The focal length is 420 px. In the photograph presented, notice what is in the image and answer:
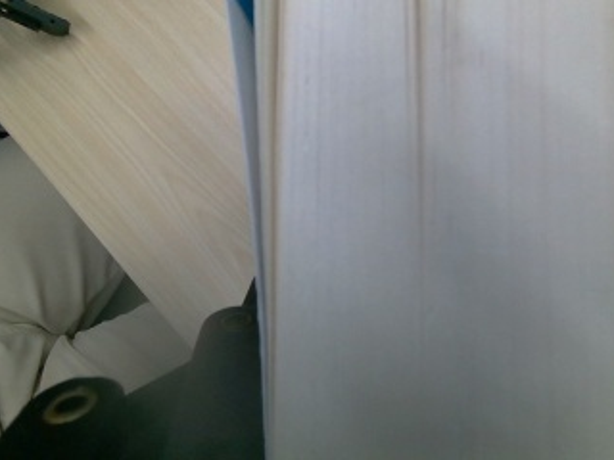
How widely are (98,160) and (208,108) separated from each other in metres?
0.10

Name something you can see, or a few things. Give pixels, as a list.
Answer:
- white page block [457, 230]

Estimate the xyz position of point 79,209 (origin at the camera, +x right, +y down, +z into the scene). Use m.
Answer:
(-0.177, -0.016, 0.340)

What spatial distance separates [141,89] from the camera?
0.35m

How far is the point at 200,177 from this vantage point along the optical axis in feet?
1.07

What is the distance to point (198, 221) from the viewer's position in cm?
32.3

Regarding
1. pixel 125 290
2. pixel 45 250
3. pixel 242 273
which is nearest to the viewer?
pixel 242 273

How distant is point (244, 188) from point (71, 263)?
0.25 m

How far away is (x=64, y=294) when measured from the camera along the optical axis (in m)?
0.46

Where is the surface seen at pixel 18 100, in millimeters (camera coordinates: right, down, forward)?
(-236, -107, 361)

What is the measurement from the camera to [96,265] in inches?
18.75

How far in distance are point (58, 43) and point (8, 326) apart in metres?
0.27

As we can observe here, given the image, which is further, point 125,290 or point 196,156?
point 125,290

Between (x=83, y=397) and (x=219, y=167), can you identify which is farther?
(x=219, y=167)

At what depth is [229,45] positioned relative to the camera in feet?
1.11

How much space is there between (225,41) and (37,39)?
6.43 inches

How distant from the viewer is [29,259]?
0.43 m

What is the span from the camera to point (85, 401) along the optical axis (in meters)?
0.06
